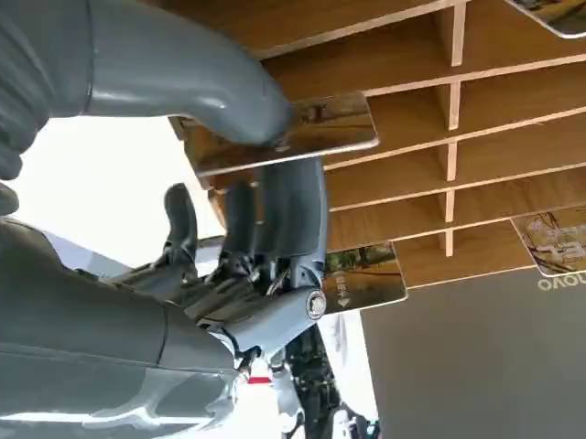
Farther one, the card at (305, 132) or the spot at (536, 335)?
The spot at (536, 335) is more distant.
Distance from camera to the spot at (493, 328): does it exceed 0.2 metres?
yes
